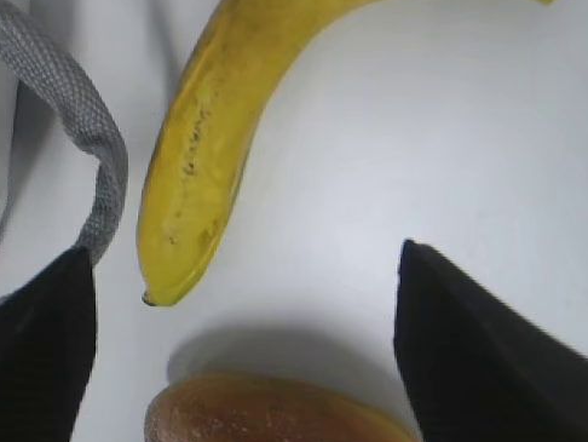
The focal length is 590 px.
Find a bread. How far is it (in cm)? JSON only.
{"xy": [284, 429], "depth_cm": 22.5}
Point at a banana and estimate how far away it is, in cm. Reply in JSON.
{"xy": [259, 79], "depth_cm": 20.8}
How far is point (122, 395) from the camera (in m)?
0.298
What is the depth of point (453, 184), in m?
0.232
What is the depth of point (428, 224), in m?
0.238
